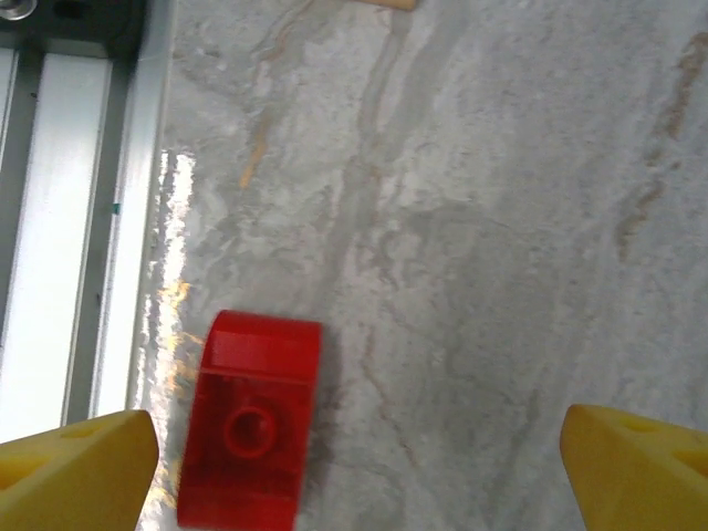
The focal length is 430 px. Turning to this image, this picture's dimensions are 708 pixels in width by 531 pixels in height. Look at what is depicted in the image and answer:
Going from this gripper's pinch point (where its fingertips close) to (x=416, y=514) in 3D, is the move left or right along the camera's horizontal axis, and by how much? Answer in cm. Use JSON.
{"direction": "right", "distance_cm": 1.9}

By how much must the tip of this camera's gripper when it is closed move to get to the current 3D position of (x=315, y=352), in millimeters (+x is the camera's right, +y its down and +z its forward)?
(-12, -11, 29)

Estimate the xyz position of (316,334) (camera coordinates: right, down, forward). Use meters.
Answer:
(-0.011, 0.020, 0.128)

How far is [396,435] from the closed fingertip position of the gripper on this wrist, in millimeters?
53

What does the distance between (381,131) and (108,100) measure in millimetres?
94

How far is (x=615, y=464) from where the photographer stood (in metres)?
0.076

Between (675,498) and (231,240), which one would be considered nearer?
(675,498)

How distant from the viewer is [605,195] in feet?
0.525

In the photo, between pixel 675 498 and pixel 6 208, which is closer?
pixel 675 498

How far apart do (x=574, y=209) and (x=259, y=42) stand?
0.129 metres

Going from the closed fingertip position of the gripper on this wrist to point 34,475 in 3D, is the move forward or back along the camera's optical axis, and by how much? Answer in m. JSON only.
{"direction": "back", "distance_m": 0.028}

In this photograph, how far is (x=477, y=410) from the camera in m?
0.145

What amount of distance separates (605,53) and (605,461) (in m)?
0.158

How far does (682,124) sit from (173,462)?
0.221m

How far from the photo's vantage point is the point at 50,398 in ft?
0.430

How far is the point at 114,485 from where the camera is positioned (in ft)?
0.259

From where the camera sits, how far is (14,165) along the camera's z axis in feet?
0.457

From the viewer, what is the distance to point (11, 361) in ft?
0.429

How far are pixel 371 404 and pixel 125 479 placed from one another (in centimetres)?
7.7

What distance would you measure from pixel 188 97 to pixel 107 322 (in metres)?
0.080

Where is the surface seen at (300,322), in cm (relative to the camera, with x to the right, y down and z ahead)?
(-1.7, 1.8, 13.5)

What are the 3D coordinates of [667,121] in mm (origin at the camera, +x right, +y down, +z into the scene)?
(122, -57, 167)

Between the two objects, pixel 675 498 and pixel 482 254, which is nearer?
pixel 675 498

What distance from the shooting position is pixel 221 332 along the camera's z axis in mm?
122

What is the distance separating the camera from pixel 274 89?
0.151 metres
